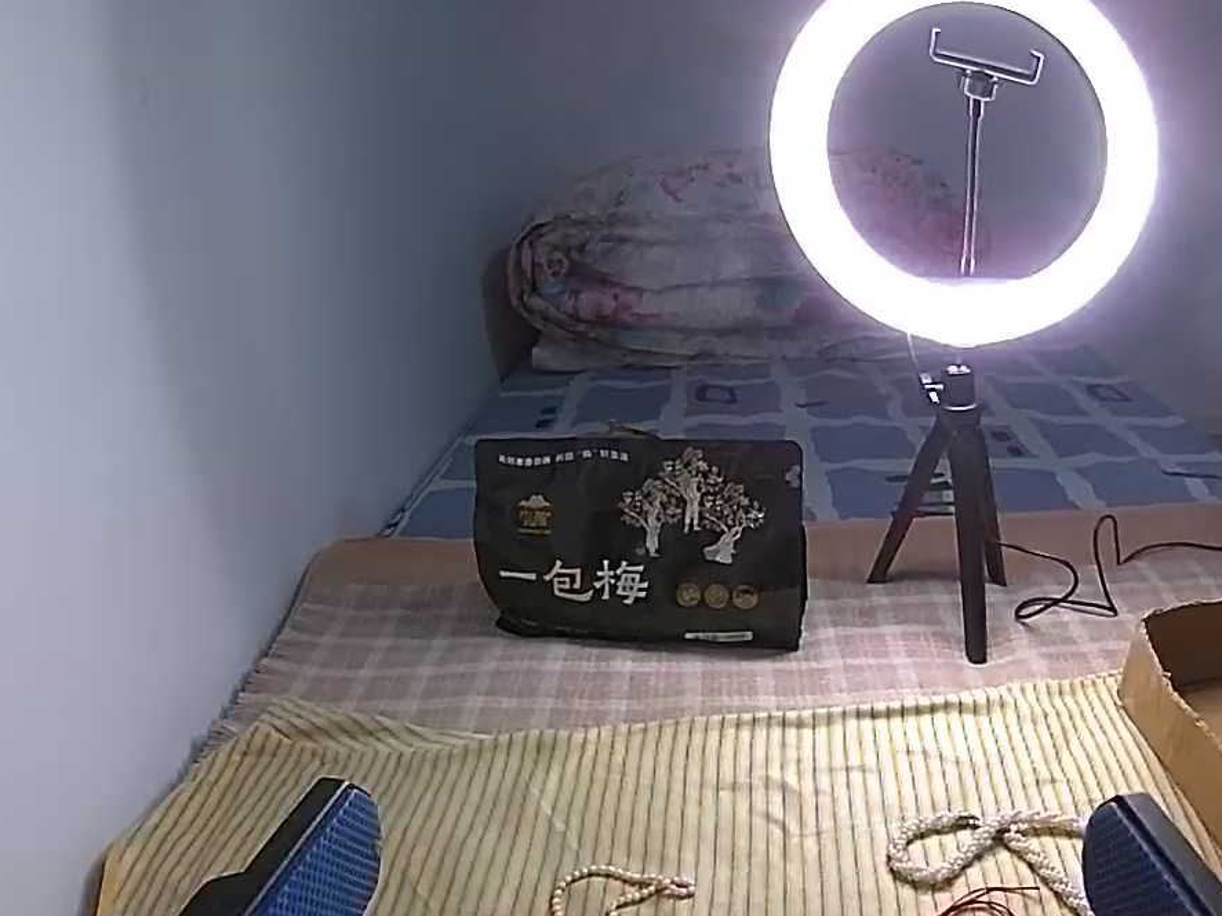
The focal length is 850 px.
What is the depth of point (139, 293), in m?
0.445
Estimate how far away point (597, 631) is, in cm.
61.1
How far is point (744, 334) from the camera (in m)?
1.303
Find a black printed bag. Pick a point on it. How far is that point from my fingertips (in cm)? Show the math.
Where the fingertips would meet: at (720, 772), depth ≈ 13.1 cm
Black printed bag: at (600, 535), depth ≈ 59.4 cm
Forward = object depth − fingertip depth = 59.4 − 13.1 = 46.3 cm
Right of the fingertips ≈ -8.5 cm
Down from the fingertips ≈ -4.5 cm
Distance = √(forward² + right² + down²) = √(46.3² + (-8.5)² + (-4.5)²) = 47.3 cm
